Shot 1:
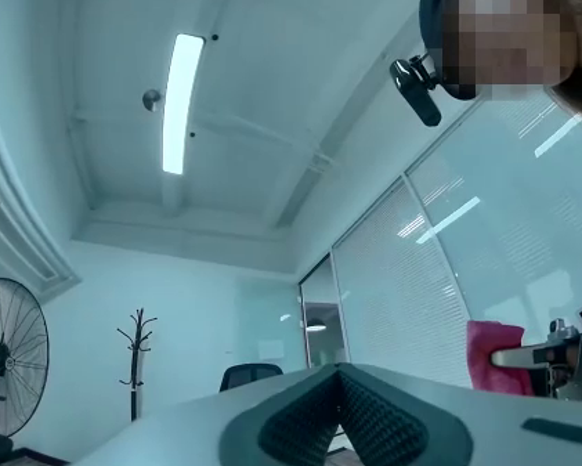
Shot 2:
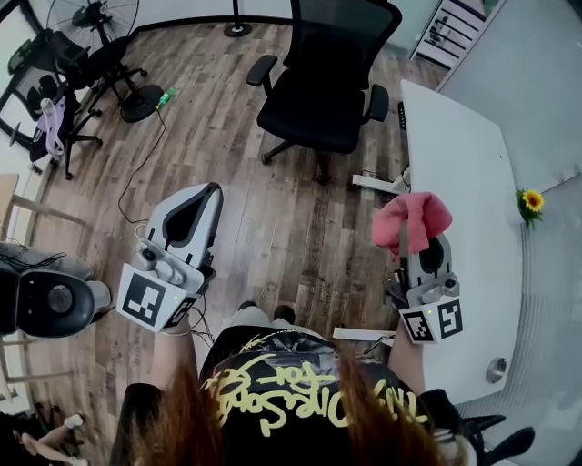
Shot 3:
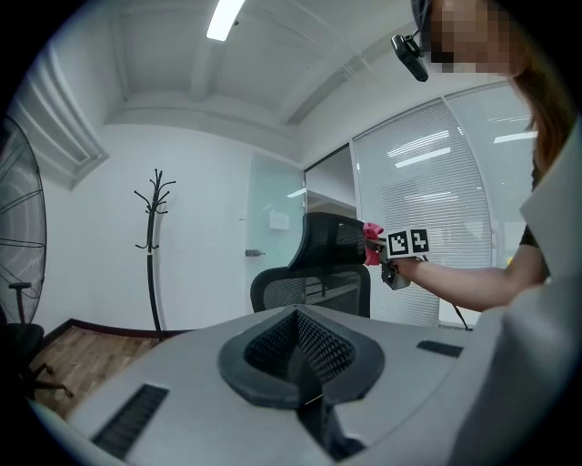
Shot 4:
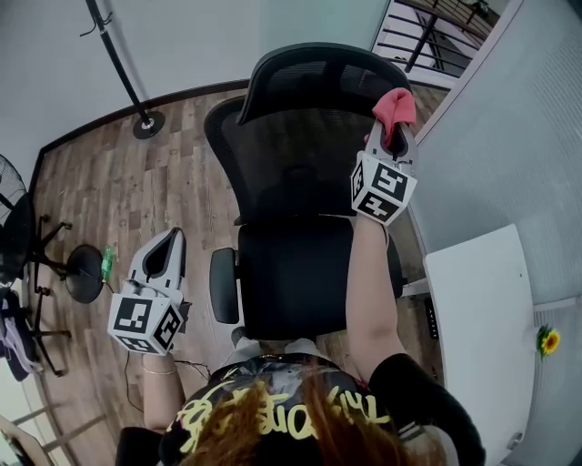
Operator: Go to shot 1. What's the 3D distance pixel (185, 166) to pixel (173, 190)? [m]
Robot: 0.33 m
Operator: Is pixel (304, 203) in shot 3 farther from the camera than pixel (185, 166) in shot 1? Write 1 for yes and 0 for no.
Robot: 0
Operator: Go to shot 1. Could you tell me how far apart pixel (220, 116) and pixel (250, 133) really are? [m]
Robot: 0.37 m
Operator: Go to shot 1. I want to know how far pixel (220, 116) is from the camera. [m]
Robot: 2.09 m
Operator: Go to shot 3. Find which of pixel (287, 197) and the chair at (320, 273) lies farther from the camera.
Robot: pixel (287, 197)
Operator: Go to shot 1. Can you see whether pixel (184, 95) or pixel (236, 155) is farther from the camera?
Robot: pixel (236, 155)
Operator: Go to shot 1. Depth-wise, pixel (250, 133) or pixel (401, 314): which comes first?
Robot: pixel (401, 314)
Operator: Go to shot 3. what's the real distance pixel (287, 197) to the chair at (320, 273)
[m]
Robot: 1.57 m
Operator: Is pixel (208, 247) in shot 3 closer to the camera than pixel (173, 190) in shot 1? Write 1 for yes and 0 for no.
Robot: 1
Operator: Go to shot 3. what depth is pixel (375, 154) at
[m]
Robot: 1.14 m
